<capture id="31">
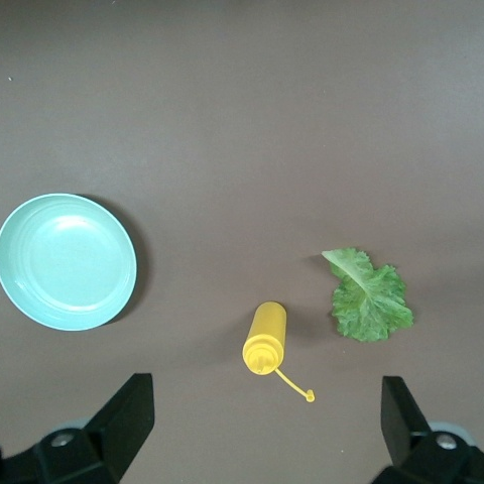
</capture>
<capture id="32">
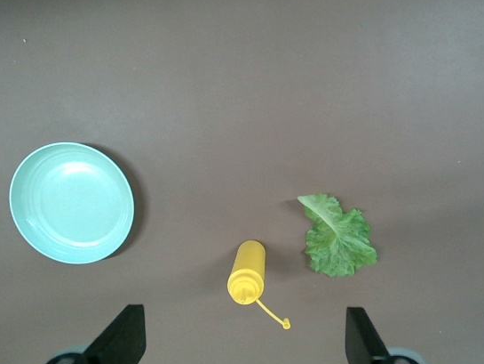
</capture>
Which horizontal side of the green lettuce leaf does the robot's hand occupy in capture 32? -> left
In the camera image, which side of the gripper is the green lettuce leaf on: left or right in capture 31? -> right
